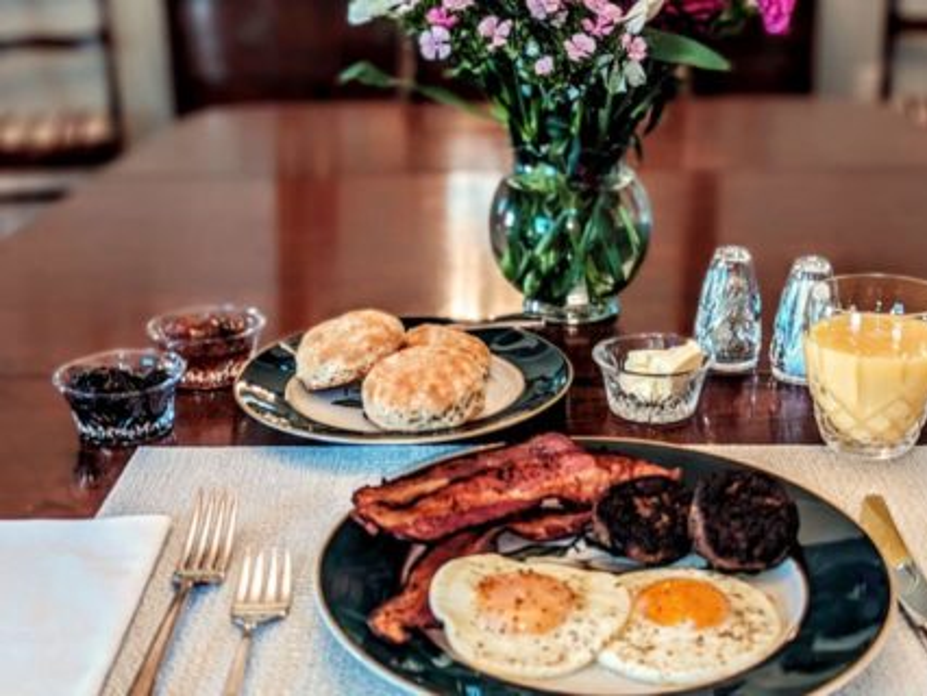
Prompt: I'd like to know the distance between the black rimmed plate at pixel 503,342 and the sunny side up egg at pixel 525,614. [m]
Response: Between the black rimmed plate at pixel 503,342 and the sunny side up egg at pixel 525,614, the distance is 0.323 m.

Prompt: Estimate how far from the lens the black rimmed plate at pixel 503,342 is. [m]
Response: Along the camera's viewing axis, the black rimmed plate at pixel 503,342 is 1.197 m out.

Prompt: So how far is the clear glass tumbler at pixel 878,359 from the small glass bowl at pixel 122,394 (m)?
Response: From the clear glass tumbler at pixel 878,359 to the small glass bowl at pixel 122,394 it is 0.399 m.

Prompt: Compared with the sunny side up egg at pixel 525,614, is the plate of biscuits at pixel 399,379 closer to the camera?
Response: No.

Prompt: Tell me if the glass vase is farther away than the spot at 283,523.
Response: Yes.

Prompt: How far is the clear glass tumbler from where the picture was taken (m)?
Response: The camera sees the clear glass tumbler at a depth of 1.070 m.

Prompt: How far away from the viewer does the small glass bowl at pixel 122,394 sit (m)?
Response: The estimated depth of the small glass bowl at pixel 122,394 from the camera is 1.097 m.

Prompt: Would you say the spot at 760,216 or the spot at 7,503 is farther from the camera?
Response: Out of the spot at 760,216 and the spot at 7,503, the one further from the camera is the spot at 760,216.

